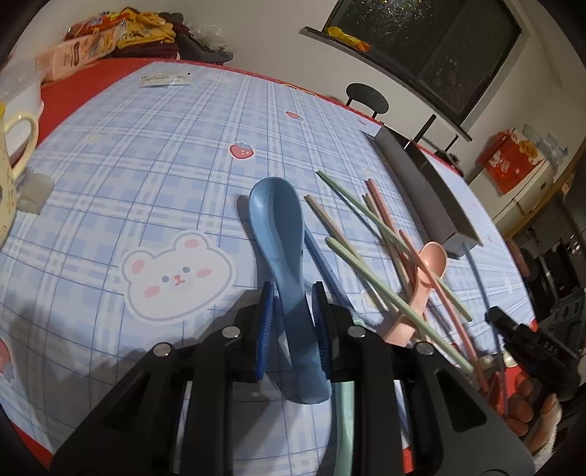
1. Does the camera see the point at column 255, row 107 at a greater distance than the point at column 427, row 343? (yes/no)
Yes.
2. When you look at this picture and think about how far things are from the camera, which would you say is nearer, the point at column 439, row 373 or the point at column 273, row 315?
point at column 439, row 373
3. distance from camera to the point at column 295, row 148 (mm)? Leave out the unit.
249
